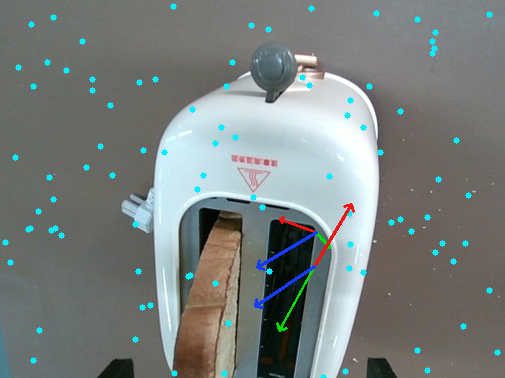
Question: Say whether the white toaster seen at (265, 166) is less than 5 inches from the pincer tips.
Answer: yes

